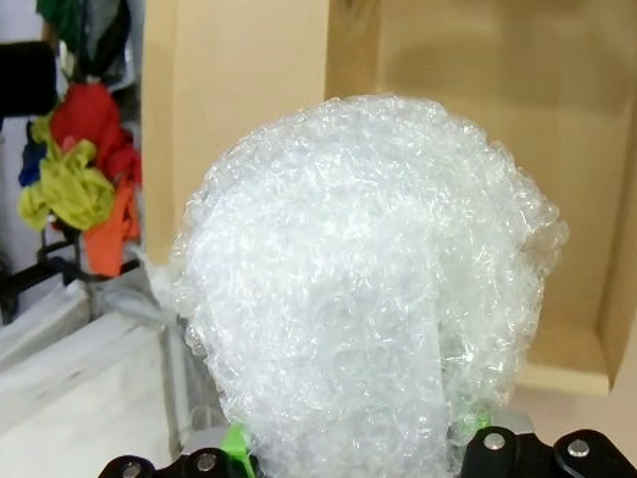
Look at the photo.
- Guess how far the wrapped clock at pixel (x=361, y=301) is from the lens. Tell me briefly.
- About 103 mm from the camera.
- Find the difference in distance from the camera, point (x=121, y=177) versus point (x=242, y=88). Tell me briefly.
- 1080 mm behind.
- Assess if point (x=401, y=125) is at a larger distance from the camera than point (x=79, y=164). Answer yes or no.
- no
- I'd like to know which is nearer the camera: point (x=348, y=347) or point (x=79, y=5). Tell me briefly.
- That's point (x=348, y=347).
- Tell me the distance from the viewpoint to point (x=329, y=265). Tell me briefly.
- Roughly 103 mm.
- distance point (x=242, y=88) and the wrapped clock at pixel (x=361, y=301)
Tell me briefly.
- Just about 251 mm.
